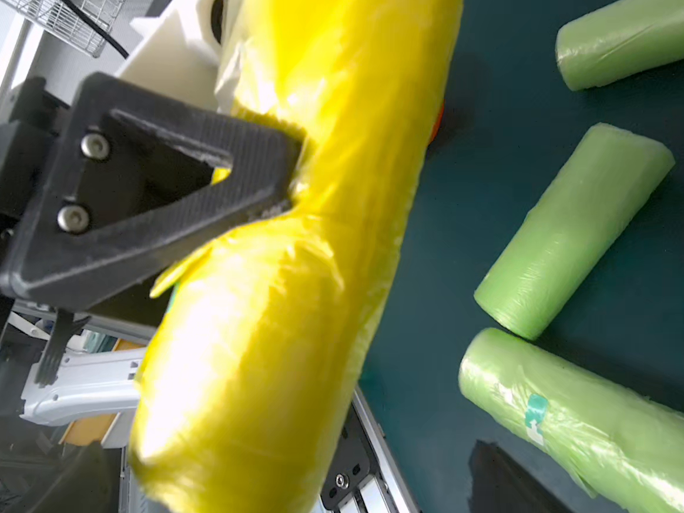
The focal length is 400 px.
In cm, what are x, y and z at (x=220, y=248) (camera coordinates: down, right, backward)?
(-0.2, -2.7, -8.5)

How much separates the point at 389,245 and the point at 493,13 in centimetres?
48.3

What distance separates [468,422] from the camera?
0.331 m

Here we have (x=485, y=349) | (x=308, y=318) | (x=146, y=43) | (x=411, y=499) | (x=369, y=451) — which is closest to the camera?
(x=308, y=318)

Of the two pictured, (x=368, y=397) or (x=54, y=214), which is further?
(x=368, y=397)

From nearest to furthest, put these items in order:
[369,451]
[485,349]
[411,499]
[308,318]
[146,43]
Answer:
[308,318] → [146,43] → [485,349] → [411,499] → [369,451]

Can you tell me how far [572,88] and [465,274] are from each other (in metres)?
0.166

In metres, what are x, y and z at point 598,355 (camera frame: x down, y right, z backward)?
(0.061, 0.164, -0.294)

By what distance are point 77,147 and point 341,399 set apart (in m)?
0.090

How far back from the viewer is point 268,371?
0.254 feet

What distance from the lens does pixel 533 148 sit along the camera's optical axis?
378 mm

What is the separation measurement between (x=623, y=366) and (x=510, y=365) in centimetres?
6.4

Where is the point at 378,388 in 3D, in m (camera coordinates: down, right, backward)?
(0.117, 0.032, -0.393)

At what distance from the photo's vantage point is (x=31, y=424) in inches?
13.12

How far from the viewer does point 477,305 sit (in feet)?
1.181

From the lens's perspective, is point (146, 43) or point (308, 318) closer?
point (308, 318)

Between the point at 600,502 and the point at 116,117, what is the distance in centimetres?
32.0

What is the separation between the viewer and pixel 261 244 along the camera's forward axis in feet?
0.267

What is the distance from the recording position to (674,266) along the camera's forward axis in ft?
0.934

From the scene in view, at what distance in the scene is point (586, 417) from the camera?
246 mm

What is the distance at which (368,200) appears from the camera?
0.265ft

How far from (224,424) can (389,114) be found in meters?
0.066

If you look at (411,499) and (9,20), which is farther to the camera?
(9,20)
